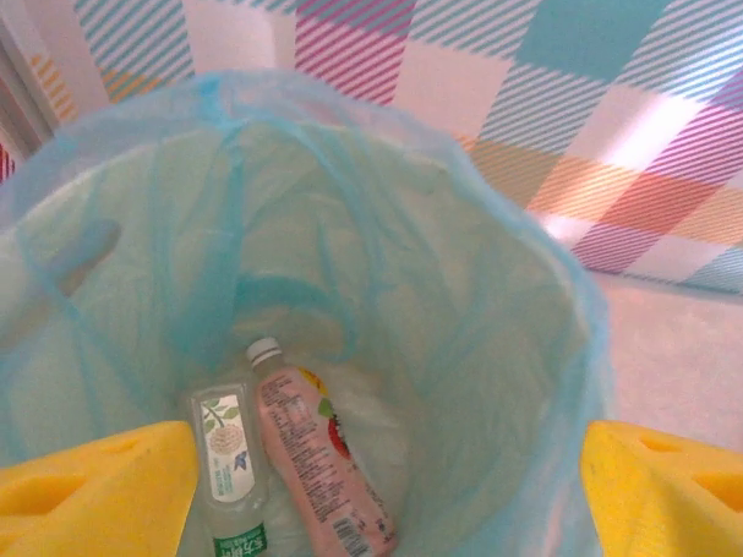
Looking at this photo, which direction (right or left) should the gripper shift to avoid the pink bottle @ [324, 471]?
Right

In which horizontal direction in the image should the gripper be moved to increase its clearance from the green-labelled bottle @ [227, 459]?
Right

